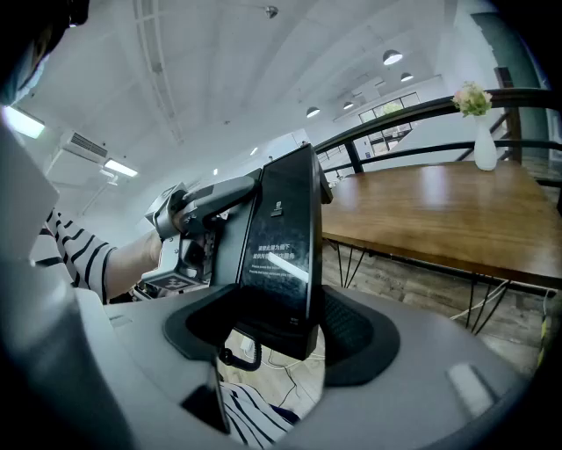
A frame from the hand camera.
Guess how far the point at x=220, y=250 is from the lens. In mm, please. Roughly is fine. 143mm
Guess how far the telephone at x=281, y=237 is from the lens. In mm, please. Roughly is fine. 114mm
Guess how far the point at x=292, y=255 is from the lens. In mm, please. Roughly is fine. 106mm
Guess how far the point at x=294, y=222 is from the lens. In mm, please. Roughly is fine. 114mm
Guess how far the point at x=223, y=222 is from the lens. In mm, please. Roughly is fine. 155mm
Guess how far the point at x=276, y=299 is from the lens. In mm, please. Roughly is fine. 100mm
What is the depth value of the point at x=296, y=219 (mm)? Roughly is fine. 114mm
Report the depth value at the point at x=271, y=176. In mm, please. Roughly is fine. 142mm
